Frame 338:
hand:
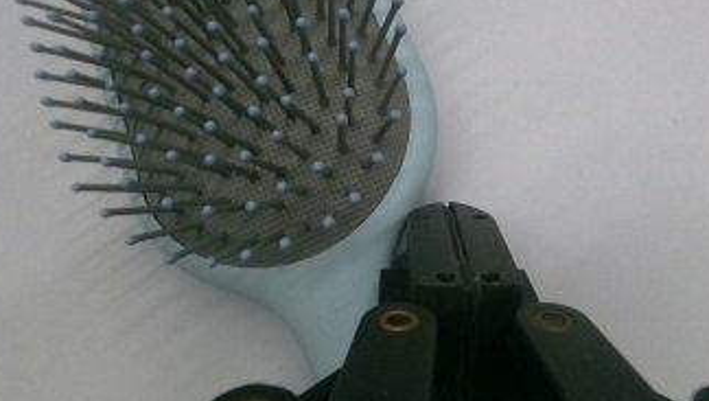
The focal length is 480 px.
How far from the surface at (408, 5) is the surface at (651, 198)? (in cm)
The 3D distance between the surface at (651, 198) and the surface at (408, 5) comes to 8.1 centimetres.
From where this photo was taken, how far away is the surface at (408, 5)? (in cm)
The camera's distance to the surface at (408, 5) comes out to 13.0 centimetres.
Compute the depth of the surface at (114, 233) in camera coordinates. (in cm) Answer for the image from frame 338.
The estimated depth of the surface at (114, 233) from the camera is 12.4 centimetres.
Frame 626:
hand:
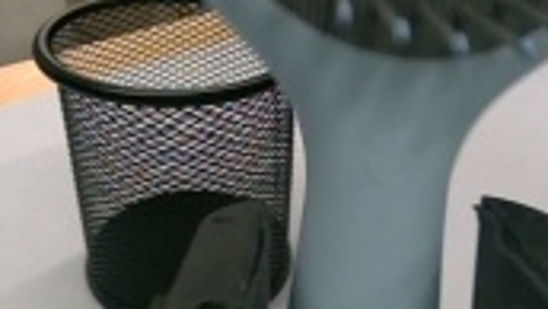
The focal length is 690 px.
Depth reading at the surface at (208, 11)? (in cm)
From the lens, the surface at (208, 11) is about 26.2 centimetres away.
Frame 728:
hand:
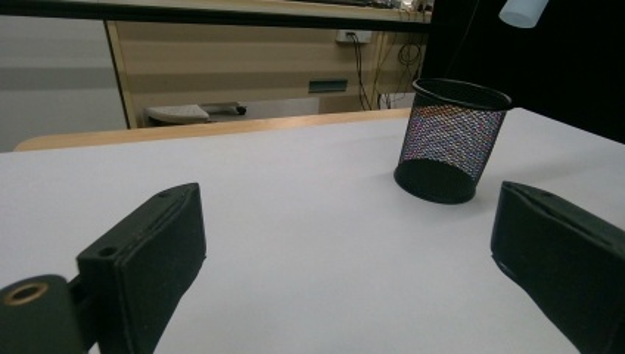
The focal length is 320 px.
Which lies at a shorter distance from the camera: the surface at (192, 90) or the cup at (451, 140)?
In the comparison between the surface at (192, 90) and the cup at (451, 140), the closer to the camera is the cup at (451, 140).
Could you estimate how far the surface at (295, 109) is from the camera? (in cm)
The depth of the surface at (295, 109) is 215.1 centimetres.
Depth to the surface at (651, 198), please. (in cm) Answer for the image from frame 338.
The surface at (651, 198) is at a depth of 11.1 centimetres.
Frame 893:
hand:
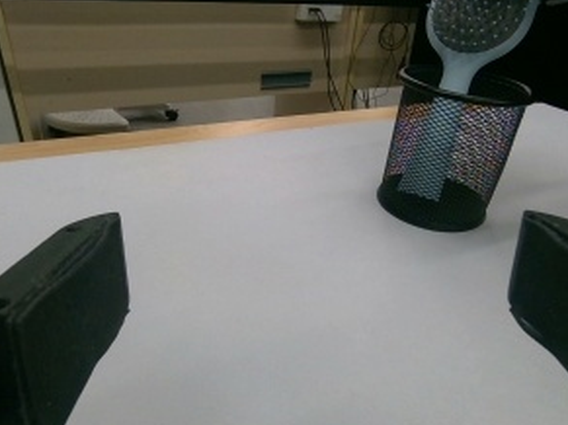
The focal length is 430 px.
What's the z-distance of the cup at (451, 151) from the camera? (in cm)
In this image, the depth of the cup at (451, 151) is roughly 27.6 centimetres.
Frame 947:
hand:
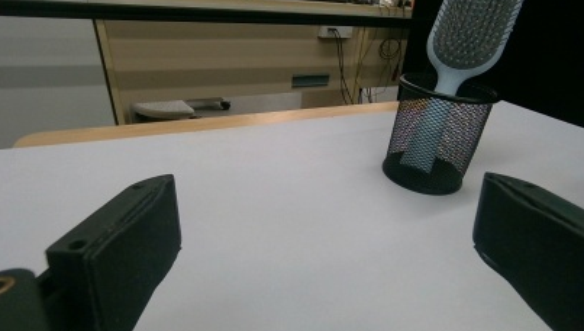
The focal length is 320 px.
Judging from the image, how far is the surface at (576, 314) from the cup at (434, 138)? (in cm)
The surface at (576, 314) and the cup at (434, 138) are 23.6 centimetres apart.
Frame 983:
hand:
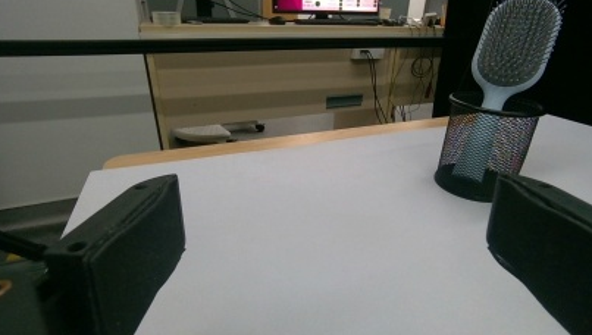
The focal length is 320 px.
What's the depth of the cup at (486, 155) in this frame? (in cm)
The cup at (486, 155) has a depth from the camera of 31.2 centimetres.
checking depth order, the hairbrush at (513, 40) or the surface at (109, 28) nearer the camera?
Between the surface at (109, 28) and the hairbrush at (513, 40), the nearer to the camera turns out to be the hairbrush at (513, 40).
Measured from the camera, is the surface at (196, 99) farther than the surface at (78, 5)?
yes
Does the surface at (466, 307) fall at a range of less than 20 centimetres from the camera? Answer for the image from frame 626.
no
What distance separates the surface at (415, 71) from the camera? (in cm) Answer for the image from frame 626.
Relative to the camera, the surface at (415, 71) sits at a depth of 8.3 centimetres.
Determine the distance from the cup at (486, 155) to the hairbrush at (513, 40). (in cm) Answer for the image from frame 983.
The cup at (486, 155) and the hairbrush at (513, 40) sit about 13.1 centimetres from each other.
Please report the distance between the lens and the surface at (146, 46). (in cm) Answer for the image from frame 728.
Along the camera's viewing axis, the surface at (146, 46) is 118.7 centimetres out.
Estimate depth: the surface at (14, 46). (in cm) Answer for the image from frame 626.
The scene depth at the surface at (14, 46) is 197.5 centimetres.
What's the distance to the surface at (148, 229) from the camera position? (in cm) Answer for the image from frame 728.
The z-distance from the camera to the surface at (148, 229) is 6.8 centimetres.
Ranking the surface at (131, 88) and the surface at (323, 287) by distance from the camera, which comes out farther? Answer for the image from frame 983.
Comparing the surface at (323, 287) and the surface at (131, 88), the more distant object is the surface at (131, 88).
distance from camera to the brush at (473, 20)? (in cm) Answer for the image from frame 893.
Along the camera's viewing axis, the brush at (473, 20) is 29.6 centimetres out.
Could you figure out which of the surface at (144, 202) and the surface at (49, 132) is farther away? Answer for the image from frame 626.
Comparing the surface at (144, 202) with the surface at (49, 132), the object at greater depth is the surface at (49, 132).
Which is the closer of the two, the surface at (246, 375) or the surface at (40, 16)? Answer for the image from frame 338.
Checking the surface at (246, 375) against the surface at (40, 16), the one with less depth is the surface at (246, 375).
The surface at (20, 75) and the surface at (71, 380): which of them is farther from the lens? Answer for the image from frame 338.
Of the surface at (20, 75) and the surface at (71, 380), the camera is farther from the surface at (20, 75).
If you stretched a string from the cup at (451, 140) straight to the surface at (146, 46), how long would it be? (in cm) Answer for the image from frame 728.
A string stretched from the cup at (451, 140) to the surface at (146, 46) would measure 126.1 centimetres.
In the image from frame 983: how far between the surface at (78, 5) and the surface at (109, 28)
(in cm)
Between the surface at (78, 5) and the surface at (109, 28), the distance is 10.5 centimetres.
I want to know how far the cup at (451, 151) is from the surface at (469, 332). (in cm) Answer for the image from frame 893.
The cup at (451, 151) and the surface at (469, 332) are 11.6 centimetres apart.
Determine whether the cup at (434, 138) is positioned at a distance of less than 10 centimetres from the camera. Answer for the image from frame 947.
no
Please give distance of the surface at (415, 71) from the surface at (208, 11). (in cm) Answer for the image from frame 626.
The surface at (415, 71) and the surface at (208, 11) sit about 18.8 centimetres from each other.
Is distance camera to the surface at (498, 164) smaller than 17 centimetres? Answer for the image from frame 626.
no
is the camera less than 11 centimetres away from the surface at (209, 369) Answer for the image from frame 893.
no
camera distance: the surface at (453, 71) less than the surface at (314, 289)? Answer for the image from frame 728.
no
